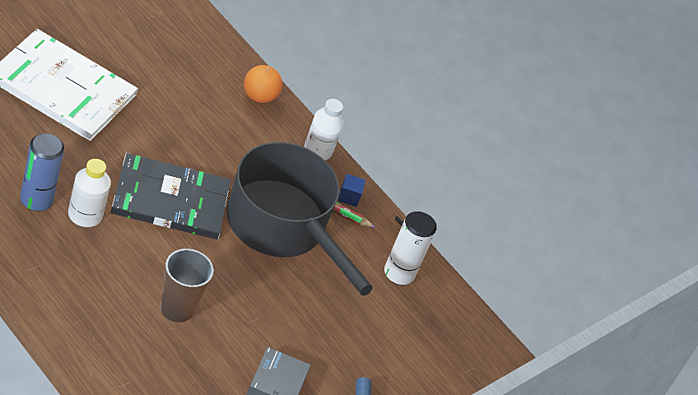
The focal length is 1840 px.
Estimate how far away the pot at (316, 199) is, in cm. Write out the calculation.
Actual size ≈ 16.3 cm
Edges: (293, 256), (330, 166)
Apparent size = √((330 - 293)² + (256 - 166)²) = 97 px
Depth = focal length × actual size / apparent size = 1840 × 16.3 / 97 = 309.2 cm
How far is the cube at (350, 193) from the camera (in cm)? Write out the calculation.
Actual size ≈ 4.7 cm
Edges: (347, 204), (356, 177)
Apparent size = √((356 - 347)² + (204 - 177)²) = 28 px
Depth = focal length × actual size / apparent size = 1840 × 4.7 / 28 = 308.9 cm
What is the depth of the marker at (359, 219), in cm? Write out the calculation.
Actual size ≈ 7.6 cm
Edges: (334, 206), (375, 227)
Apparent size = √((375 - 334)² + (227 - 206)²) = 46 px
Depth = focal length × actual size / apparent size = 1840 × 7.6 / 46 = 304.0 cm
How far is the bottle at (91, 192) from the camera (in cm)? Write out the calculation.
Actual size ≈ 5.5 cm
Edges: (72, 188), (107, 196)
Apparent size = √((107 - 72)² + (196 - 188)²) = 36 px
Depth = focal length × actual size / apparent size = 1840 × 5.5 / 36 = 281.1 cm
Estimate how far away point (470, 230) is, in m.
4.35
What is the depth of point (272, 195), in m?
3.07
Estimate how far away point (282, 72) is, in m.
4.54
